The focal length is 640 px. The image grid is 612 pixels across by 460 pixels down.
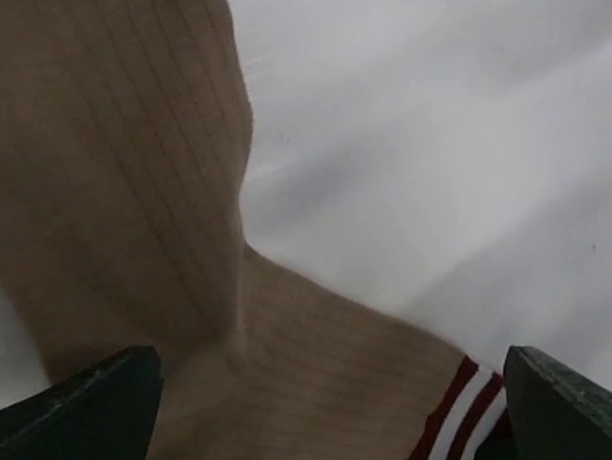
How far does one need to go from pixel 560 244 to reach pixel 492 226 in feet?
0.16

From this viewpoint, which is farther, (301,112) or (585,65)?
(585,65)

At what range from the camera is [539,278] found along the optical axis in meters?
0.28

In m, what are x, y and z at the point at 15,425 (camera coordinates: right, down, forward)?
(-0.044, 0.029, 0.096)

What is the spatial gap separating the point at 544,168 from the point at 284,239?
0.417 ft

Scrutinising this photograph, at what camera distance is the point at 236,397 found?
193mm

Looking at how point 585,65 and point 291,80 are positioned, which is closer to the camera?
point 291,80

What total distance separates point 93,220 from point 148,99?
0.03 metres

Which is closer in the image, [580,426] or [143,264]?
[580,426]

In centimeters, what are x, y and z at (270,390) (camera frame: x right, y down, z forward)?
(-1.1, 5.2, 20.2)

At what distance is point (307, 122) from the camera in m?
0.20

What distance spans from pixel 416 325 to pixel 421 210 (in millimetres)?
45

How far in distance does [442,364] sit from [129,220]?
14.3cm

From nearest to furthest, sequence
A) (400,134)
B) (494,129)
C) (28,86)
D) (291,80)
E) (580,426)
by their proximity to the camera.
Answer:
(580,426) < (28,86) < (291,80) < (400,134) < (494,129)

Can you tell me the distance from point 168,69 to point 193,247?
4.4 cm

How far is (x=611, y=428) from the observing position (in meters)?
0.09

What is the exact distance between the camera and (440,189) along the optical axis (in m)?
0.23

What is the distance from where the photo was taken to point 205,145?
0.16 meters

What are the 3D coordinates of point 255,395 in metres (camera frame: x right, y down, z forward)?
(-0.016, 0.052, 0.198)

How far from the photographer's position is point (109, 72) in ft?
0.50

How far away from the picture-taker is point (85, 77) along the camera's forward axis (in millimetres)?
151

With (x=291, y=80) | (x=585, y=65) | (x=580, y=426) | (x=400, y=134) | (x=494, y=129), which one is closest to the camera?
(x=580, y=426)

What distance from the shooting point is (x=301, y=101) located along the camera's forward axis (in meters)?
0.20
